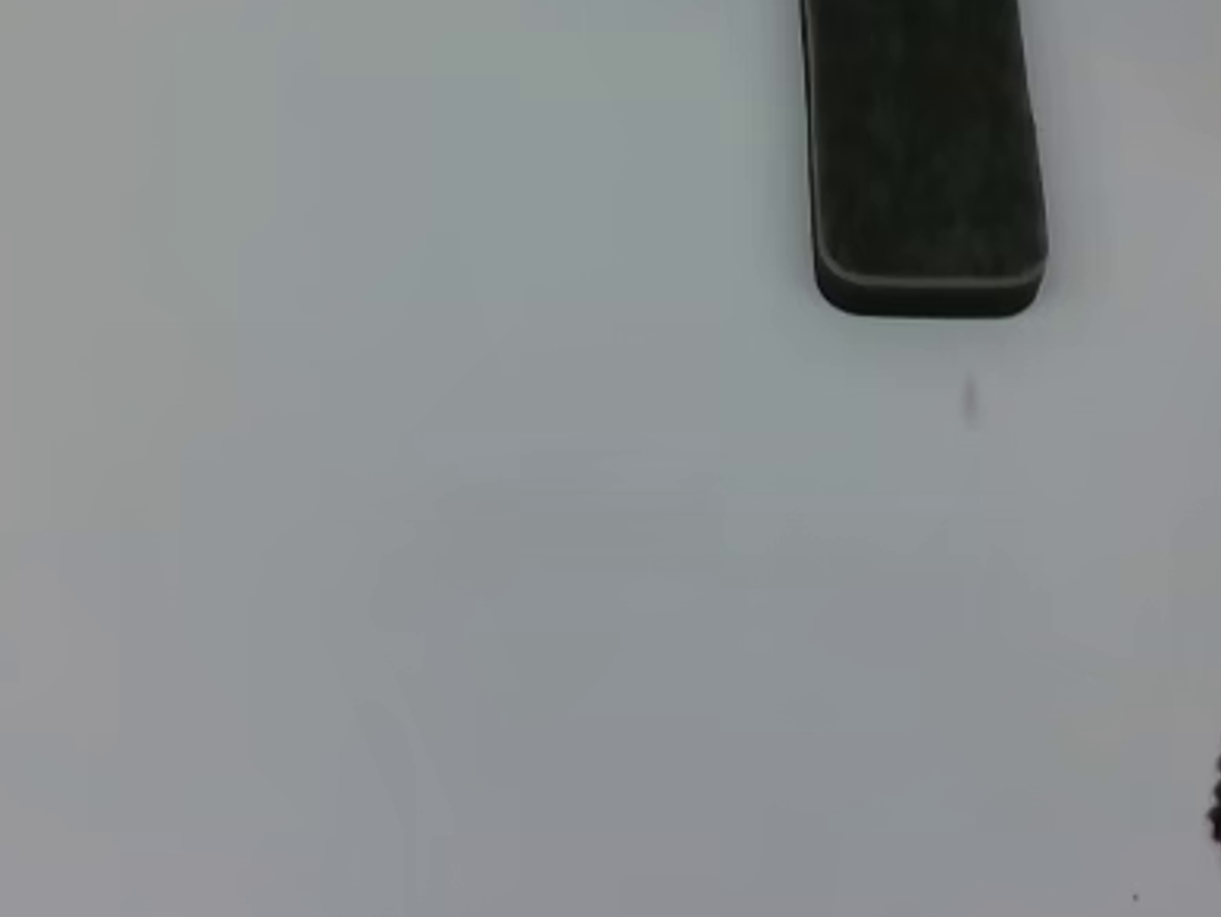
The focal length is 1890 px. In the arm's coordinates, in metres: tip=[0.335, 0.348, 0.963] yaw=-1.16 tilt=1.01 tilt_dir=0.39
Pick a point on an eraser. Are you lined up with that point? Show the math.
Eraser: at (925, 107)
Going straight down, the gripper lands: below the picture
Error right in the picture ≈ 0.096 m
Error up in the picture ≈ 0.220 m
Picture right, in the arm's axes = (cos(yaw), sin(yaw)) = (cos(-1.16), sin(-1.16)) = (0.399, -0.917)
Picture up, in the arm's axes = (-sin(yaw), cos(yaw)) = (0.917, 0.399)
Move = error right * picture right + error up * picture up = 0.096 * (0.399, -0.917) + 0.220 * (0.917, 0.399) = (0.240, 0.000) m
New position = tip + move = (0.335, 0.348) + (0.240, 0.000) = (0.575, 0.348) m
Distance to move = sqrt(0.240^2 + 0.000^2) = 0.240 m
Lined up (within 0.02 m)? 0.240 >= 0.02, so no
